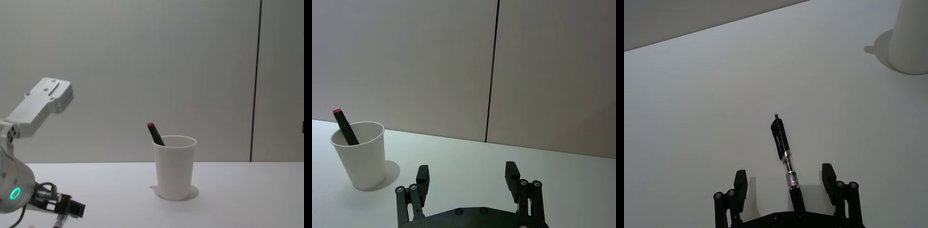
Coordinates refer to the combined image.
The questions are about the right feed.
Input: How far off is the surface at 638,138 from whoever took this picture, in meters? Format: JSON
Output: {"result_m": 0.254}
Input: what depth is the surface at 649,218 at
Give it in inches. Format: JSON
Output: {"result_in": 8.1}
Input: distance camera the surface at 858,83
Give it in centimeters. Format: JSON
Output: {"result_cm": 24.4}
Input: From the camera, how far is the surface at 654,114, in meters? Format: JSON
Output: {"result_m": 0.269}
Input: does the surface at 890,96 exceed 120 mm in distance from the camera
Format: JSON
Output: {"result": true}
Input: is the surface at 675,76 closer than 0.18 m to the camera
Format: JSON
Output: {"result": false}
